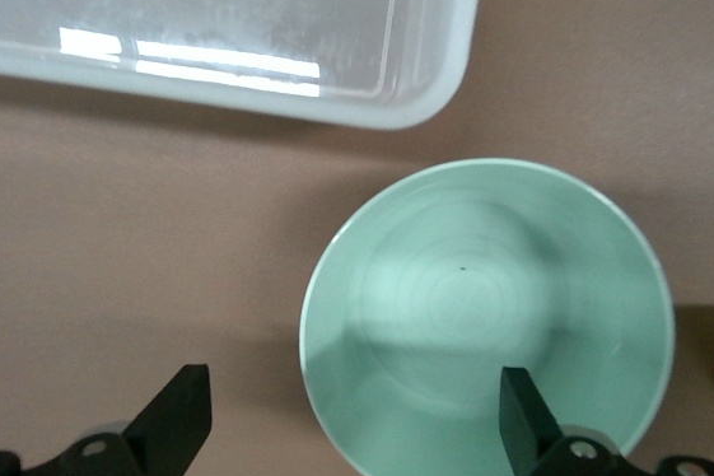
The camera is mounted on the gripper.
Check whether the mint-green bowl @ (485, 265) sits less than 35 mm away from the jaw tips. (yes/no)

No.

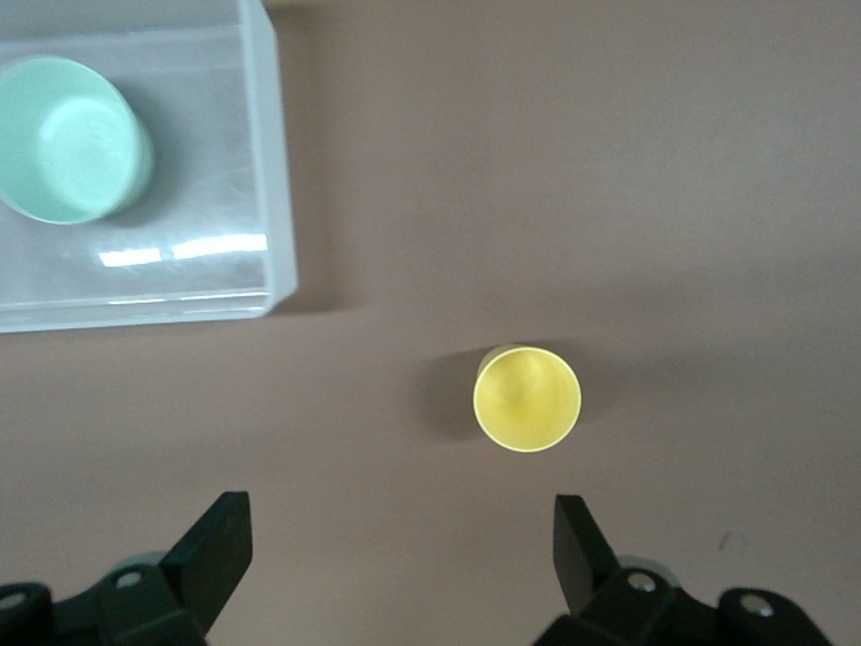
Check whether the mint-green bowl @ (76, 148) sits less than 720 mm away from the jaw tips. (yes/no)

Yes.

